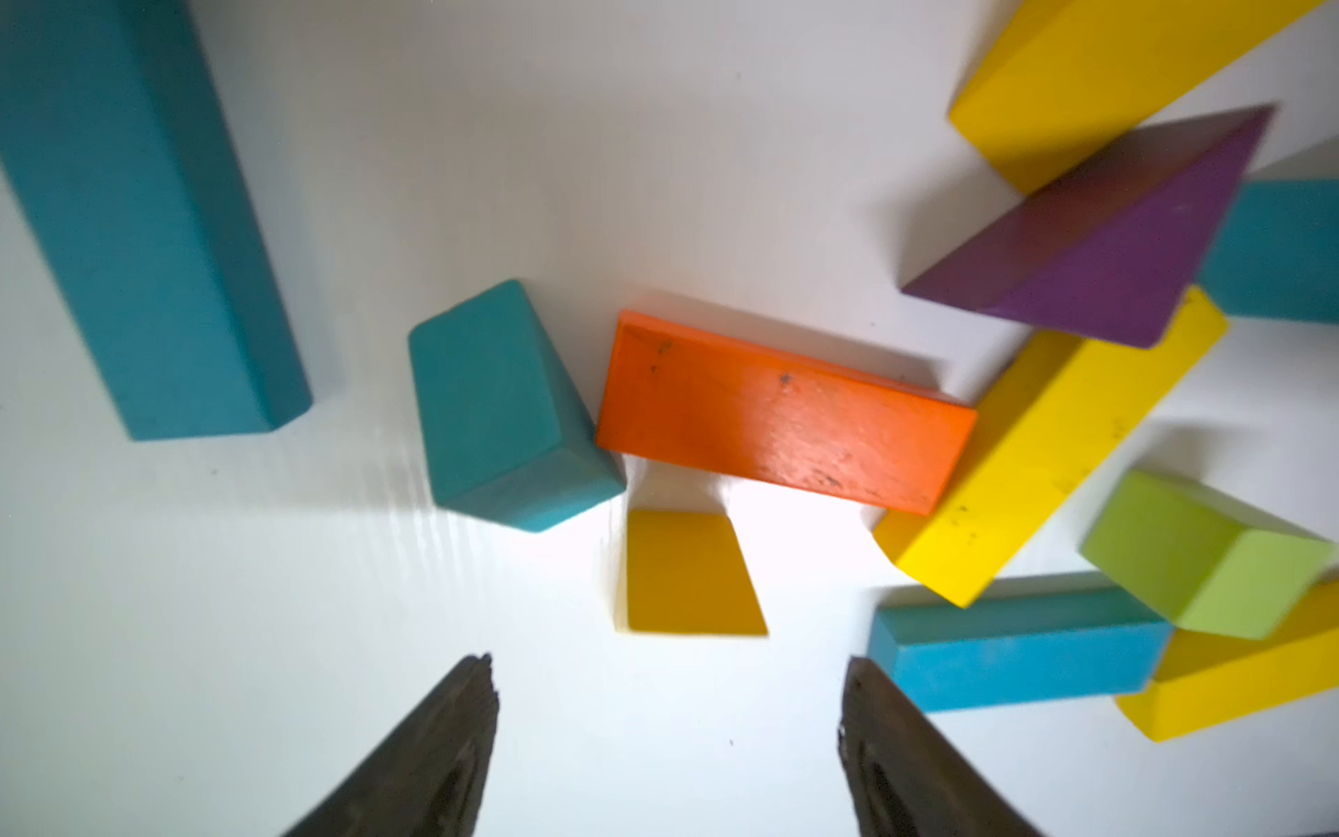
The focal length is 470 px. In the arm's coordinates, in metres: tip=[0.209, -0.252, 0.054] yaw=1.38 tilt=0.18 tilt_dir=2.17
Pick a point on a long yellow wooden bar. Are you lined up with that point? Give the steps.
Long yellow wooden bar: pixel (1050, 450)
Going straight down, the gripper lands at: (650, 553)
Error right in the picture ≈ 0.100 m
Error up in the picture ≈ 0.032 m
Picture right, in the arm's axes = (cos(yaw), sin(yaw)) = (cos(1.38), sin(1.38)) = (0.190, 0.982)
Picture up, in the arm's axes = (-sin(yaw), cos(yaw)) = (-0.982, 0.190)
Move = error right × picture right + error up × picture up = 0.100 × (0.190, 0.982) + 0.032 × (-0.982, 0.190) = (-0.012, 0.104) m
Goal = tip + move = (0.209, -0.252) + (-0.012, 0.104) = (0.197, -0.148) m
Length of the move = √((-0.012)² + 0.104²) = 0.105 m
Lined up (within 0.02 m)? 0.105 ≥ 0.02, so no
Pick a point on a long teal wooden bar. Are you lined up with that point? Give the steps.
Long teal wooden bar: pixel (144, 219)
Going straight down, the gripper lands at: (650, 553)
Error right in the picture ≈ -0.089 m
Error up in the picture ≈ 0.084 m
Picture right, in the arm's axes = (cos(yaw), sin(yaw)) = (cos(1.38), sin(1.38)) = (0.190, 0.982)
Picture up, in the arm's axes = (-sin(yaw), cos(yaw)) = (-0.982, 0.190)
Move = error right × picture right + error up × picture up = -0.089 × (0.190, 0.982) + 0.084 × (-0.982, 0.190) = (-0.099, -0.071) m
Goal = tip + move = (0.209, -0.252) + (-0.099, -0.071) = (0.110, -0.323) m
Length of the move = √((-0.099)² + (-0.071)²) = 0.122 m
Lined up (within 0.02 m)? 0.122 ≥ 0.02, so no
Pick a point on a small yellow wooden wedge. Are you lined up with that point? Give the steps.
Small yellow wooden wedge: pixel (687, 572)
Going straight down, the gripper lands at: (650, 553)
Error right in the picture ≈ 0.007 m
Error up in the picture ≈ 0.011 m (measured in the arm's xy plane; from this camera angle, the point appears below the landing spot)
Picture right, in the arm's axes = (cos(yaw), sin(yaw)) = (cos(1.38), sin(1.38)) = (0.190, 0.982)
Picture up, in the arm's axes = (-sin(yaw), cos(yaw)) = (-0.982, 0.190)
Move = error right × picture right + error up × picture up = 0.007 × (0.190, 0.982) + 0.011 × (-0.982, 0.190) = (-0.009, 0.009) m
Goal = tip + move = (0.209, -0.252) + (-0.009, 0.009) = (0.200, -0.243) m
Length of the move = √((-0.009)² + 0.009²) = 0.013 m
Lined up (within 0.02 m)? 0.013 < 0.02, so yes
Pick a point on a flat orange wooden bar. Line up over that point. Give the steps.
Flat orange wooden bar: pixel (785, 414)
Going straight down, the gripper lands at: (650, 553)
Error right in the picture ≈ 0.030 m
Error up in the picture ≈ 0.044 m
Picture right, in the arm's axes = (cos(yaw), sin(yaw)) = (cos(1.38), sin(1.38)) = (0.190, 0.982)
Picture up, in the arm's axes = (-sin(yaw), cos(yaw)) = (-0.982, 0.190)
Move = error right × picture right + error up × picture up = 0.030 × (0.190, 0.982) + 0.044 × (-0.982, 0.190) = (-0.038, 0.038) m
Goal = tip + move = (0.209, -0.252) + (-0.038, 0.038) = (0.171, -0.214) m
Length of the move = √((-0.038)² + 0.038²) = 0.054 m
Already lined up (within 0.02 m)? 0.054 ≥ 0.02, so no
